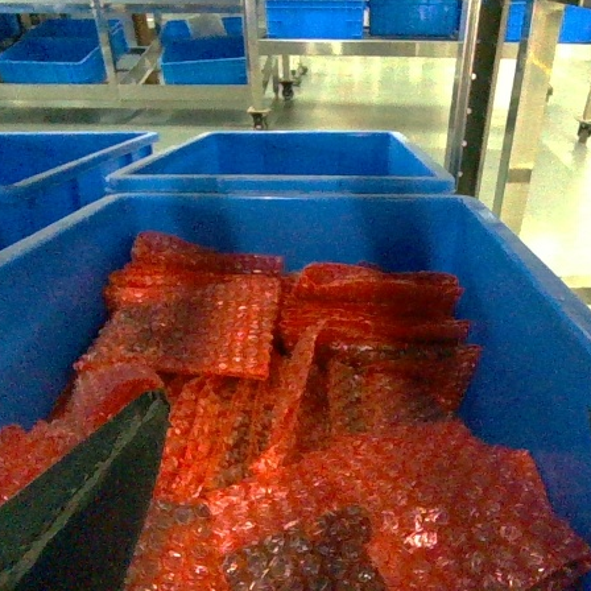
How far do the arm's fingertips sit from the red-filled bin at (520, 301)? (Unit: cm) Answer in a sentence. Measured from the fingertips, the red-filled bin at (520, 301) is 24.6 cm away.
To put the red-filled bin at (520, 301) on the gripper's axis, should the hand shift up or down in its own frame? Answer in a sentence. For pointing at the red-filled bin at (520, 301), the required vertical shift in the gripper's frame is down.
